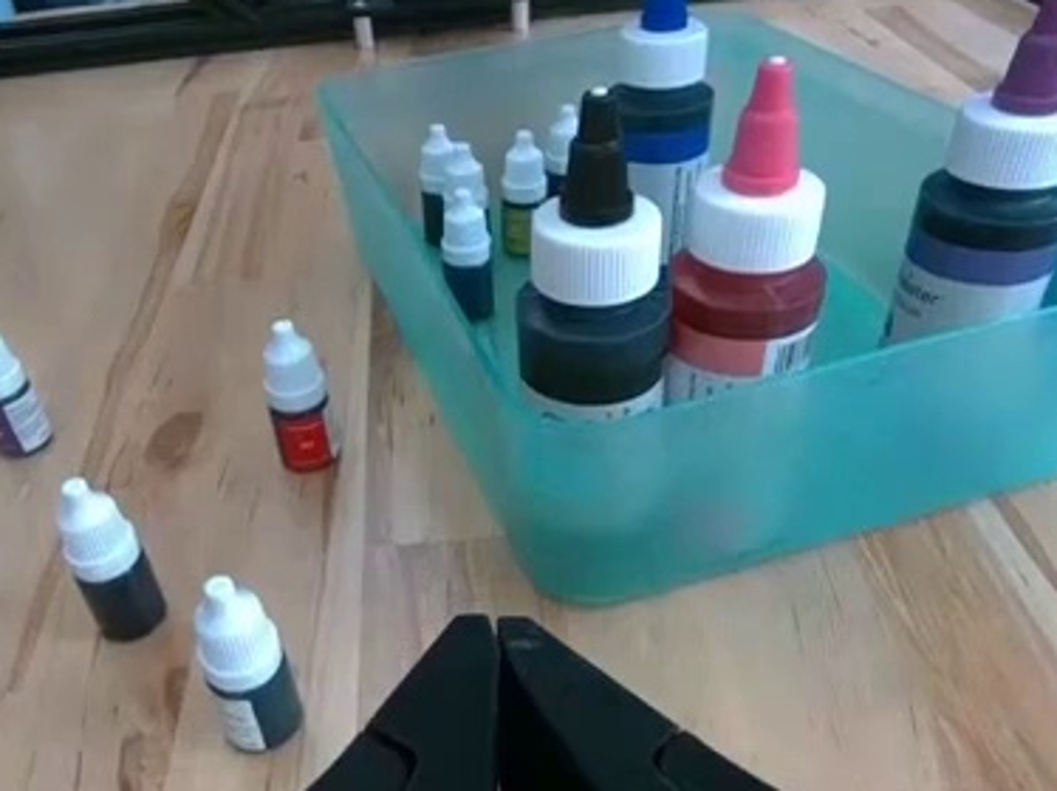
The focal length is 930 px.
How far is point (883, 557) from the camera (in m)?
0.243
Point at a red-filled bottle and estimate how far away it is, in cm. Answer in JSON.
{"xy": [747, 275], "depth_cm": 19.5}
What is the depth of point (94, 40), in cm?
63.5
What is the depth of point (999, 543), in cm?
24.2
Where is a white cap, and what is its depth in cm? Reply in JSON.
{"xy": [238, 634], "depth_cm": 19.6}
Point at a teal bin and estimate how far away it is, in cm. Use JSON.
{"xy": [654, 501], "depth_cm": 20.8}
